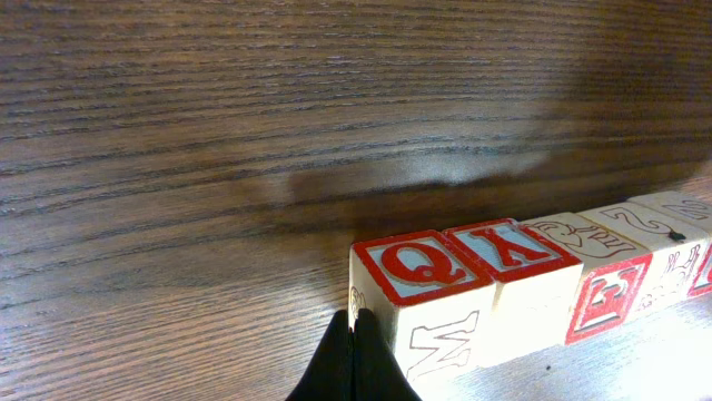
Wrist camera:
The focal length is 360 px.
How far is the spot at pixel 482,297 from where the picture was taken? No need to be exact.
9 centimeters.
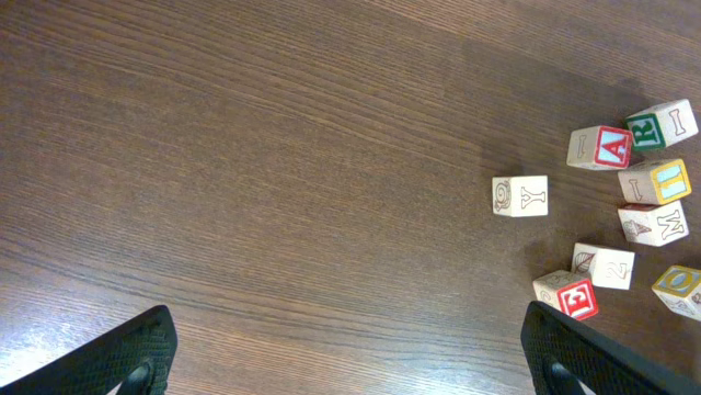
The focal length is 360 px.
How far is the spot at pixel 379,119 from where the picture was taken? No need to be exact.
28 centimeters.
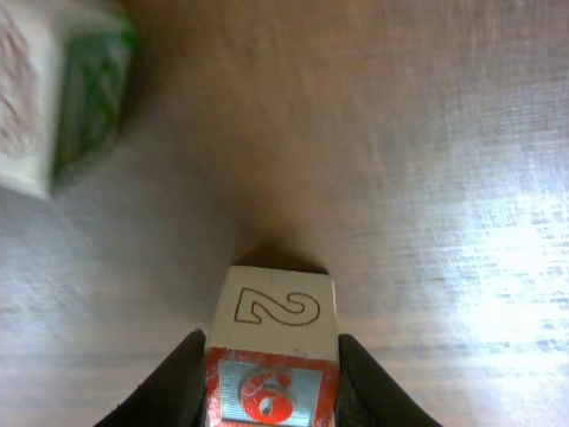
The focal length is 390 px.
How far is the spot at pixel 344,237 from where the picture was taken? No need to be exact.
10 centimeters.
